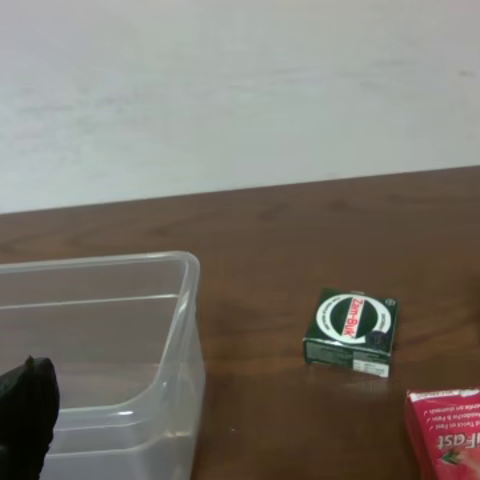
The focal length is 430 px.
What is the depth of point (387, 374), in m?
0.303
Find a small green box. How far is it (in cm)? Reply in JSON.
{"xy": [352, 326], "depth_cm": 32.1}
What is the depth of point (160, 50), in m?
0.516
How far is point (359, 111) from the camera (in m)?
0.564
